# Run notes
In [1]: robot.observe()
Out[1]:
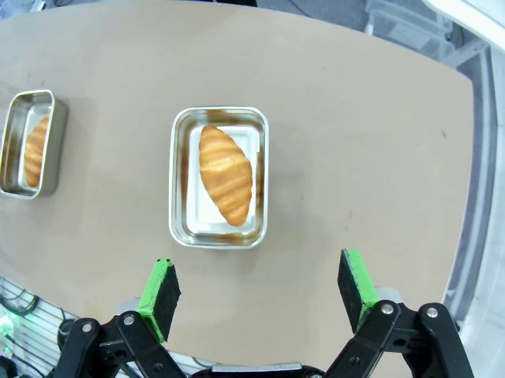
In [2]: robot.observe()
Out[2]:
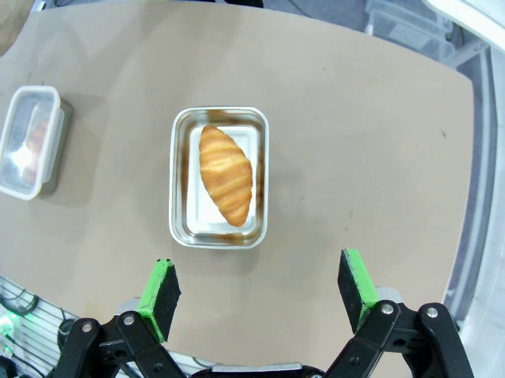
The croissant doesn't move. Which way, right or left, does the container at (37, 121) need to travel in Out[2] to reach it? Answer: right
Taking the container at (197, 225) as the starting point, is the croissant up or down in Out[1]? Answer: up
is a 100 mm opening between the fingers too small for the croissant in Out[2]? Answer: no
